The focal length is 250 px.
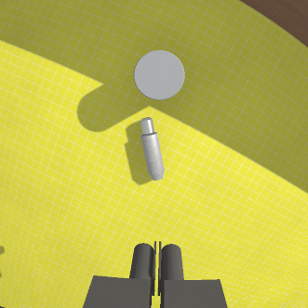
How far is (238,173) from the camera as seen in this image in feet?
0.739

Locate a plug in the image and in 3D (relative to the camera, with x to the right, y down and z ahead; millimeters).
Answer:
[152,149], at (-2, -4, 207)

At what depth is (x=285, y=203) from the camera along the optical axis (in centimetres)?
23.2

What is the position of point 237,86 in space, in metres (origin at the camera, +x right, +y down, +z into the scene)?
(0.073, -0.059, 0.205)

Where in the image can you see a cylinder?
(159, 75)

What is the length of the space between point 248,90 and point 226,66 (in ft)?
0.096

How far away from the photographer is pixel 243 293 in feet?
0.876

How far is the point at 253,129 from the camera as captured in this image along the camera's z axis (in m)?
0.214

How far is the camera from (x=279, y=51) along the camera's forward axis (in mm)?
194

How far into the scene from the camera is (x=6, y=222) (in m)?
0.249

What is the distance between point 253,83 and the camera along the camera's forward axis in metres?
0.203

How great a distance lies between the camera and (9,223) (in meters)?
0.249

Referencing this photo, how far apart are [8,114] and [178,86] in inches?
6.60

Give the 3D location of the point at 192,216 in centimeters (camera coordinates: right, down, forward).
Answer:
(3.8, 6.1, 23.8)
